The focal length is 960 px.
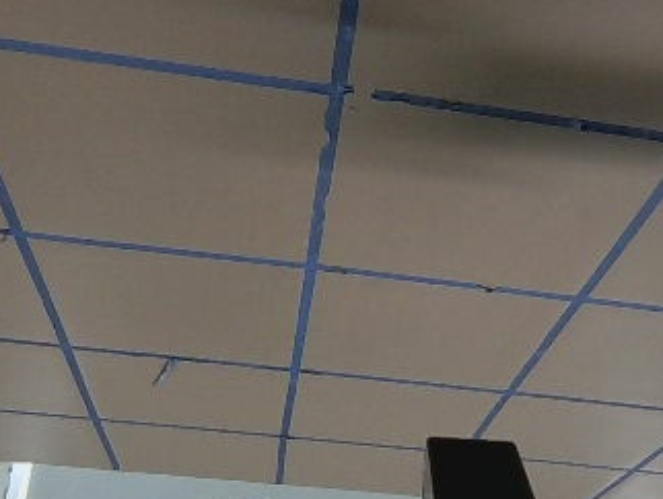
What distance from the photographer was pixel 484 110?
2.023ft

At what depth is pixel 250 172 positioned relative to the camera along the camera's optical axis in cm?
70.3

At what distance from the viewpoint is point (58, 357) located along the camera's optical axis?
1.049 metres

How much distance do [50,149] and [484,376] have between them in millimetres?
517

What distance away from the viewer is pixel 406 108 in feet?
2.040

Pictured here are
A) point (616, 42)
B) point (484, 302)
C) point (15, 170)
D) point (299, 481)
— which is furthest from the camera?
point (299, 481)

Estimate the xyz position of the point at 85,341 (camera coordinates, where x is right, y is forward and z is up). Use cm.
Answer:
(-25.2, 100.5, -9.5)

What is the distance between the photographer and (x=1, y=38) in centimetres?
60.1

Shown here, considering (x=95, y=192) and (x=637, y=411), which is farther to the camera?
(x=637, y=411)

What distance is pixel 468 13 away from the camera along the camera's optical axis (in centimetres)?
54.4

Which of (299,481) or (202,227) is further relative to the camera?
(299,481)

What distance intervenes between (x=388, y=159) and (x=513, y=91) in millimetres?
112

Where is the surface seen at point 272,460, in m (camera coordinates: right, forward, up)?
(-0.083, 1.344, -0.298)

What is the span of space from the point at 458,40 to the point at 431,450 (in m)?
0.340

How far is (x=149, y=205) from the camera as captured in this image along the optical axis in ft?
2.479

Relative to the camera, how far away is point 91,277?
34.35 inches

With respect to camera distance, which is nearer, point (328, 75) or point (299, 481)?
point (328, 75)

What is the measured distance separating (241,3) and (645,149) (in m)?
0.282

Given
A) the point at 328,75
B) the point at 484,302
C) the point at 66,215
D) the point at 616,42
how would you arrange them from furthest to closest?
the point at 484,302, the point at 66,215, the point at 328,75, the point at 616,42

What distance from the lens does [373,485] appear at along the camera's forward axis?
1418 mm

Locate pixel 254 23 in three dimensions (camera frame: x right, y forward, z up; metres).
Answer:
(-0.043, 0.569, 0.129)

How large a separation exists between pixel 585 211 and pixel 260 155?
24.4 cm

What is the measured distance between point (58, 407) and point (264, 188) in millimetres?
603
